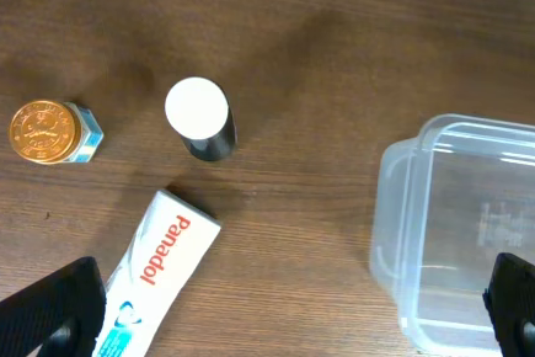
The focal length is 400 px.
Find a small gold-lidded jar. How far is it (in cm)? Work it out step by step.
Position in the image: (57, 134)
Edges: (55, 101), (55, 163)
Apparent span = 163 - 101 = 62 px
True span ≈ 3.8 cm
Distance from the camera = focal length · true span / apparent span = 400 · 3.8 / 62 = 24.5 cm
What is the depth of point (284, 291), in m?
0.30
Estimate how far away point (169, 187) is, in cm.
29.8
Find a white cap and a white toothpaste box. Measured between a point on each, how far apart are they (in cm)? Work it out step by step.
White cap: at (196, 102), depth ≈ 19.7 cm
White toothpaste box: at (177, 232), depth ≈ 26.8 cm
Difference across the image ≈ 8.7 cm
Depth difference = 26.8 - 19.7 = 7.1 cm
Total distance = √(difference across the image² + depth difference²) = √(8.7² + 7.1²) = 11.2 cm
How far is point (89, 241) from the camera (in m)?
0.29
